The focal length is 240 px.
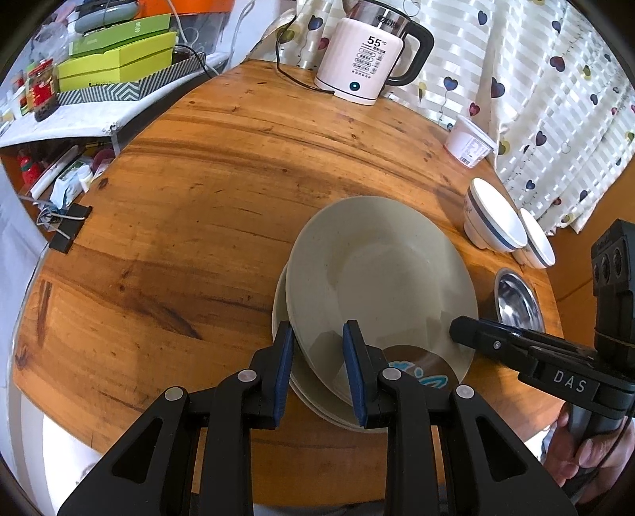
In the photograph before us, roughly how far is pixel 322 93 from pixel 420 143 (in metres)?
0.217

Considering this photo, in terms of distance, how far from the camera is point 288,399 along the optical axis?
134 mm

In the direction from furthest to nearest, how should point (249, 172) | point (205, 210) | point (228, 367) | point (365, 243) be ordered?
point (249, 172) → point (205, 210) → point (365, 243) → point (228, 367)

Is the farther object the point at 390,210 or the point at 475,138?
the point at 475,138

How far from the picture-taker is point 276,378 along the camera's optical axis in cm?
7.9

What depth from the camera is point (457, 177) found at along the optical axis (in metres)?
0.385

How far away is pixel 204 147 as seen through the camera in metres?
0.222

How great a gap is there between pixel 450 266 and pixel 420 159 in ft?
0.869

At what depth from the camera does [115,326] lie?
0.118 m

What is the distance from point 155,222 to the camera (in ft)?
0.538

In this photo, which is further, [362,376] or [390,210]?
[390,210]

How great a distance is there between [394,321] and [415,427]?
0.328ft

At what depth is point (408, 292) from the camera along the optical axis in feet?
0.535

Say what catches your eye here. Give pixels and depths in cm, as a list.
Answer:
- steel bowl (517,305): 22.7 cm
- kettle (368,60): 33.4 cm

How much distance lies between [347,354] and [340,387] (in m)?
0.022

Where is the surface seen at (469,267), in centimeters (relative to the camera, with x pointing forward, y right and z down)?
(25.4, 18.7, 0.2)

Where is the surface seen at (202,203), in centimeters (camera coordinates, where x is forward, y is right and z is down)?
(18.6, -9.6, -5.3)

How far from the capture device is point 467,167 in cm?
44.0
